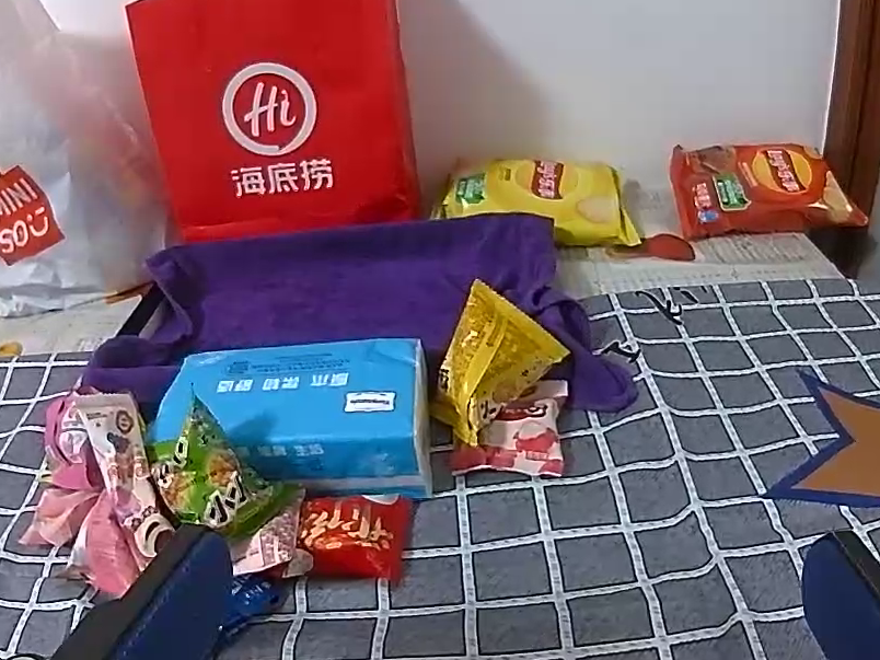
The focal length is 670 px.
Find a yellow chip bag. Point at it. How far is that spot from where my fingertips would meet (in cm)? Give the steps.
Where the fingertips would meet: at (524, 524), depth ≈ 12.9 cm
Yellow chip bag: at (574, 194), depth ≈ 62.2 cm
Forward = object depth - fingertip depth = 62.2 - 12.9 = 49.3 cm
Right of the fingertips ≈ 5.0 cm
Down from the fingertips ≈ -17.2 cm
Straight-line distance = sqrt(forward^2 + right^2 + down^2) = sqrt(49.3^2 + 5.0^2 + (-17.2)^2) = 52.5 cm
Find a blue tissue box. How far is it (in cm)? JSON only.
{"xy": [331, 416], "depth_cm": 34.1}
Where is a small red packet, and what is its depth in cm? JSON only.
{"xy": [355, 534], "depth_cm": 31.7}
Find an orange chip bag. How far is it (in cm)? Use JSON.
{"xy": [751, 184], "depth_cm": 63.6}
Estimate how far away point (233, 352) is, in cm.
38.7
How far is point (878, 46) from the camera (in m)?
0.584
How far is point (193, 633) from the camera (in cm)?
8.8
